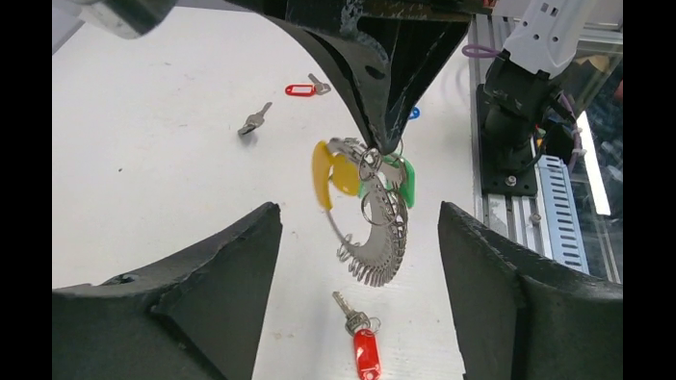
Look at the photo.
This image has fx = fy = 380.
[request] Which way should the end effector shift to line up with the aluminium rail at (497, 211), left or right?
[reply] right
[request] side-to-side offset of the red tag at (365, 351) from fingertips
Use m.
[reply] right 0.004
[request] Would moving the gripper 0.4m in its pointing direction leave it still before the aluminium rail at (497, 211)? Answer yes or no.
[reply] No
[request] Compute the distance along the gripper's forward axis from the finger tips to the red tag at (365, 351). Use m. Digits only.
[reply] 0.012
